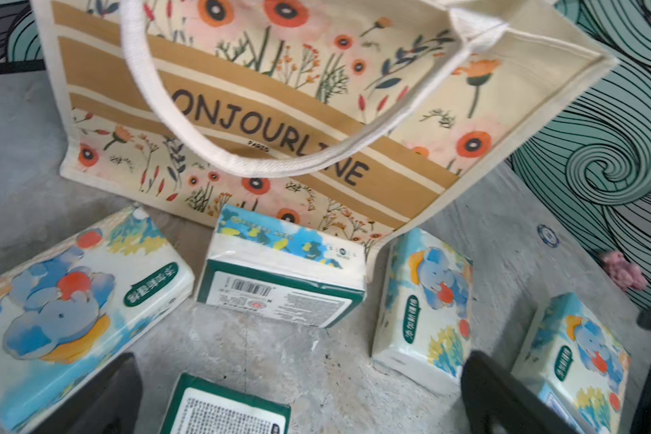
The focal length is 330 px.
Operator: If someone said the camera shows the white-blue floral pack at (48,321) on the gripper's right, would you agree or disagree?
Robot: disagree
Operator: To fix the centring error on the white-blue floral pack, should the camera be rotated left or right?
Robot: left
